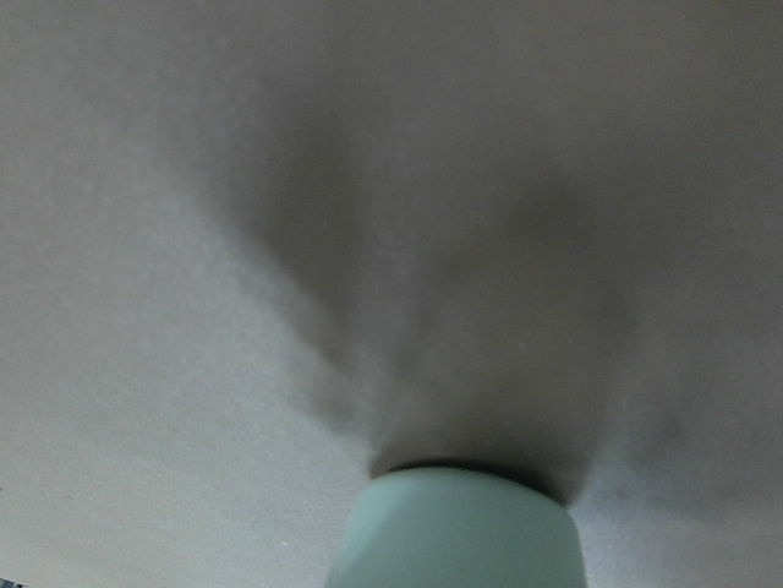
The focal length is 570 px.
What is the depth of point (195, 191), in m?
0.079
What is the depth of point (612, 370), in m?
0.094
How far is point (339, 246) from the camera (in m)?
0.082
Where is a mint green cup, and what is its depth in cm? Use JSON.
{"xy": [459, 539], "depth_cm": 11.7}
